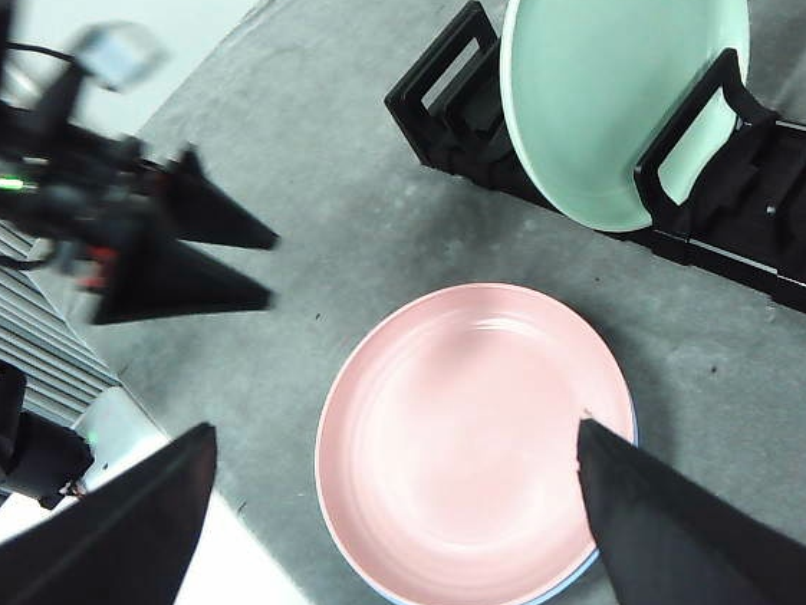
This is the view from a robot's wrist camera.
Could you tell me the side and height adjustment to line the gripper up with the green plate located at 617,75? No need to be exact.
right 14 centimetres, then up 5 centimetres
In this wrist-cam shot, is the pink plate located at 471,440 on the left or the right side of the fingers?
right
what is distance of the pink plate located at 471,440 to the camera
No need to be exact.
41 centimetres
